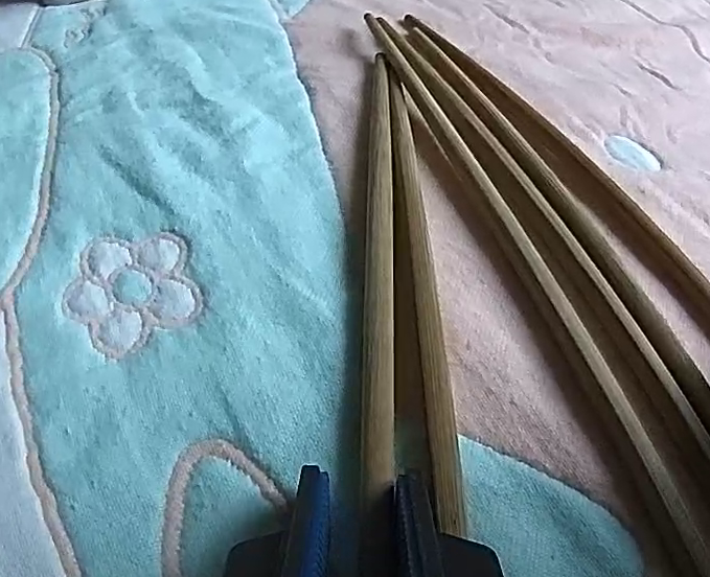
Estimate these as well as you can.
Of the two, point column 427, row 201 and point column 93, row 518, which one is farther back? Tell me briefly.
Answer: I'd go with point column 427, row 201.
How far away from the viewer does point column 78, row 48 sit? No need to be exact. Tell me briefly.
Answer: It's 24 cm away.
Measure point column 546, row 21 to point column 427, row 201, straight line. No need to be exact. Tell me briefly.
Answer: I'd say 15 cm.
